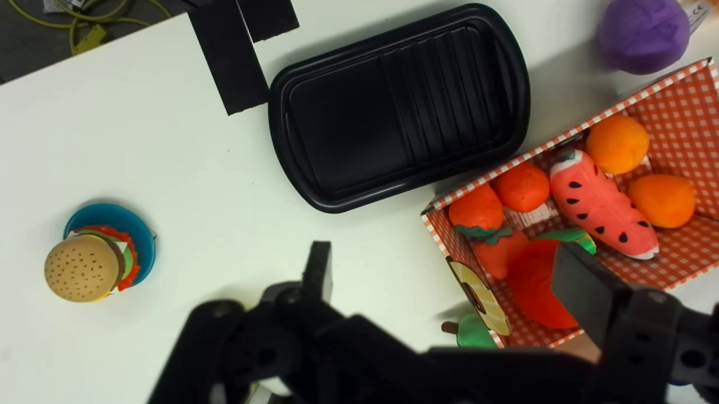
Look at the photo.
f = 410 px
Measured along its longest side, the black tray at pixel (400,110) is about 260 millimeters.
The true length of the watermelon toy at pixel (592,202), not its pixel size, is 123 millimeters.
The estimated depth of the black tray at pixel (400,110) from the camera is 435 millimeters.
